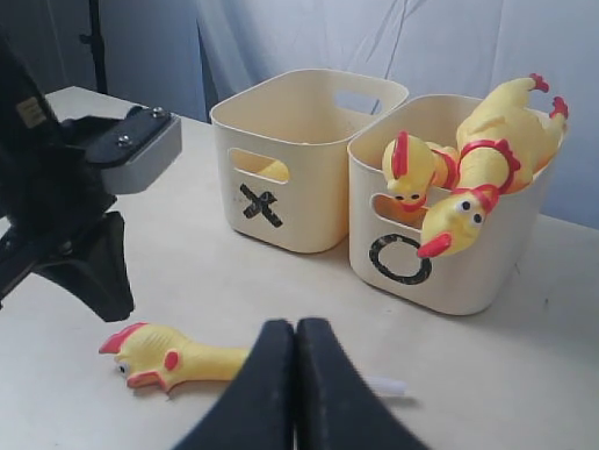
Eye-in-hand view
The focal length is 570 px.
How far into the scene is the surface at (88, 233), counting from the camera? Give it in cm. 32.8 cm.
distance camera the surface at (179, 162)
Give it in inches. 34.2 in.
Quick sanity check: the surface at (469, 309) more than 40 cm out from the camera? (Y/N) Y.
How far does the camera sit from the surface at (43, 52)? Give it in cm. 155.3 cm.
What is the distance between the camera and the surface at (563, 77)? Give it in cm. 78.2 cm.
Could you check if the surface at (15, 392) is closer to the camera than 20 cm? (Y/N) N.
